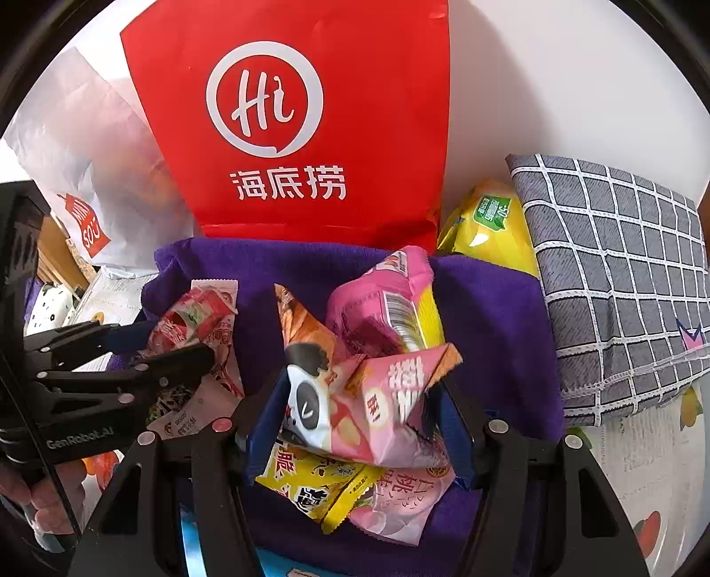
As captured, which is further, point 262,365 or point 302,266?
point 302,266

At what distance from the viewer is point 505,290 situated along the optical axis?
0.593 ft

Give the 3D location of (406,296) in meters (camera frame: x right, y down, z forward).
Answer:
(0.022, -0.003, 0.131)

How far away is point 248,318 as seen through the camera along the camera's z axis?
0.22 meters

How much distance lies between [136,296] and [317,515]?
313mm

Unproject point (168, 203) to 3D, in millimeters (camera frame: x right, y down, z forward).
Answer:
(-201, -103, 221)

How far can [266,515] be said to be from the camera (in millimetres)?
122

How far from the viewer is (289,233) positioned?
0.720 feet

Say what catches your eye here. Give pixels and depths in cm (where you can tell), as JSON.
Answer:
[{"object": "grey checked cushion", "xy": [621, 275]}, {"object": "red restaurant carrier bag", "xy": [310, 133], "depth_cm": 14.3}, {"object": "desk", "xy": [656, 448]}, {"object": "white shop bag", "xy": [88, 169]}, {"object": "plain white wall", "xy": [554, 88]}]

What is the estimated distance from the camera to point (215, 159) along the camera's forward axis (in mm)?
167

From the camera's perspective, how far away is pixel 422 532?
113mm

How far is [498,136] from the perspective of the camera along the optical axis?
0.688ft

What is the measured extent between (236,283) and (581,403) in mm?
270

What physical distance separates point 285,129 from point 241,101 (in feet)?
0.12

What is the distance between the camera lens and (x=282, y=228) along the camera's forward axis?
0.22m

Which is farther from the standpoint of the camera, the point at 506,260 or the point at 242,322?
the point at 242,322

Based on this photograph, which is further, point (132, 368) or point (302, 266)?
point (302, 266)

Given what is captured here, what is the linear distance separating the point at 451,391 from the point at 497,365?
0.349 feet
